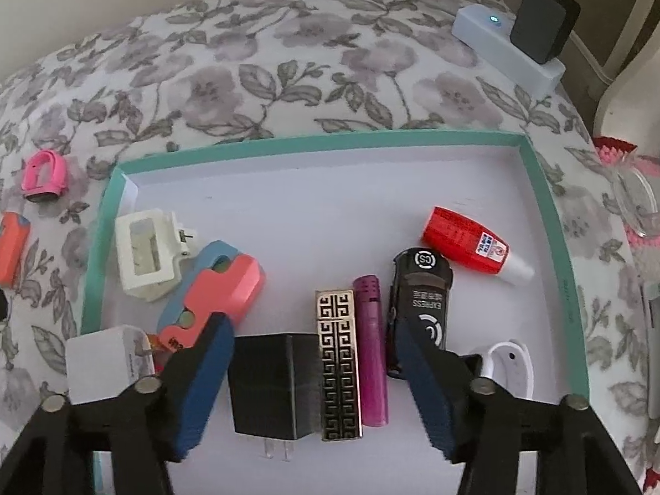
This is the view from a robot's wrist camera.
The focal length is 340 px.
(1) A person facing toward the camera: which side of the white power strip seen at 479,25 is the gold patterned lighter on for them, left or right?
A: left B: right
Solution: B
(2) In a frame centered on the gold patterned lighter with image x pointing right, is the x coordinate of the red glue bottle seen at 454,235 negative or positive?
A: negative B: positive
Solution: B
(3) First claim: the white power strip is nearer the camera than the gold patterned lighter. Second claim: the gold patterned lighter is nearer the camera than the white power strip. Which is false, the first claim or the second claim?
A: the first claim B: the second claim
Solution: A
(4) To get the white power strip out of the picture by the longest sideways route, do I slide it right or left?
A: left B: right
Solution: A
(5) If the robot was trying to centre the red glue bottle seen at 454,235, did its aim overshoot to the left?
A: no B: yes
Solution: B
